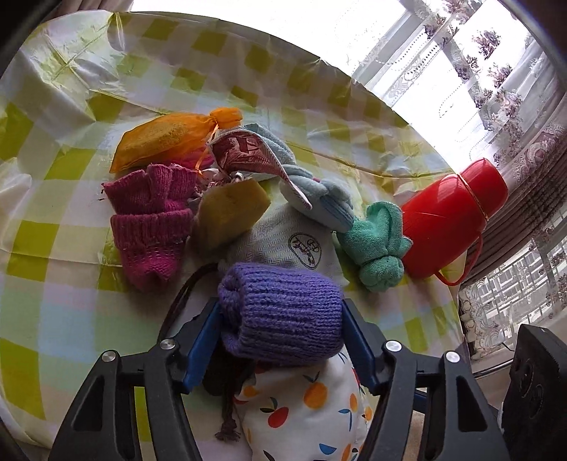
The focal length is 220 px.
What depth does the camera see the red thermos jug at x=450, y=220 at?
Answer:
It's 24.4 cm away.
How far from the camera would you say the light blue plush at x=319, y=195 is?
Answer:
Roughly 16.0 cm from the viewpoint.
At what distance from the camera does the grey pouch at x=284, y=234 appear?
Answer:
Somewhere near 17.6 cm.
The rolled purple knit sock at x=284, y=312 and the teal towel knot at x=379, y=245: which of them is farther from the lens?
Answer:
Farther: the teal towel knot
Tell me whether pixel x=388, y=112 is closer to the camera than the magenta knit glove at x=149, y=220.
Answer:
no
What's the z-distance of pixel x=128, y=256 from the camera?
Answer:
Around 12.1 cm.
